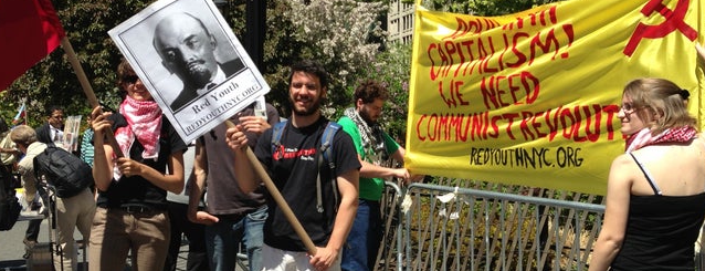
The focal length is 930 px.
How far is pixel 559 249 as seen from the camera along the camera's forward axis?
5642mm

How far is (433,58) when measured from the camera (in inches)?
251

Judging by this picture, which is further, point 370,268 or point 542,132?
point 370,268

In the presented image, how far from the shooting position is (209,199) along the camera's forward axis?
6459 millimetres

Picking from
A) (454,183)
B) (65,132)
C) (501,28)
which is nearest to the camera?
(501,28)

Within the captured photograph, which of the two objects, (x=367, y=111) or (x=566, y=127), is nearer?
(x=566, y=127)

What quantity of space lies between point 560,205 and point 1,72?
3.30 meters

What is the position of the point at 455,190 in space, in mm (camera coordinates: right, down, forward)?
(703, 376, 6315)

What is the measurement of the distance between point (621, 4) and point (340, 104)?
32577 mm

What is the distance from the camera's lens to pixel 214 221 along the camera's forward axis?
627 centimetres

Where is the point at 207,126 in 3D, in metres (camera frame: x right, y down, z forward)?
(-0.74, -0.05, 4.75)

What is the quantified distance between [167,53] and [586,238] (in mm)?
2902

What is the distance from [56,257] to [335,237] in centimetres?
634

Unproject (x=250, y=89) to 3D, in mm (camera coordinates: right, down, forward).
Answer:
(-524, -238, 4767)

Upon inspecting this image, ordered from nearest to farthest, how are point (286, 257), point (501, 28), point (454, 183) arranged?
1. point (286, 257)
2. point (501, 28)
3. point (454, 183)

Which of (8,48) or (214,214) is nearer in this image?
(8,48)

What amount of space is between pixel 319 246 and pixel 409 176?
1983 mm

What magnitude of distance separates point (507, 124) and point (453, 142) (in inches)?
24.1

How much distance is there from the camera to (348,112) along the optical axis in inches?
263

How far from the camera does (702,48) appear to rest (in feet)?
14.1

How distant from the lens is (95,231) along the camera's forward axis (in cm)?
538

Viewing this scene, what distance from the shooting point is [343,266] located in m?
6.37

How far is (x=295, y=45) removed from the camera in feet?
92.4
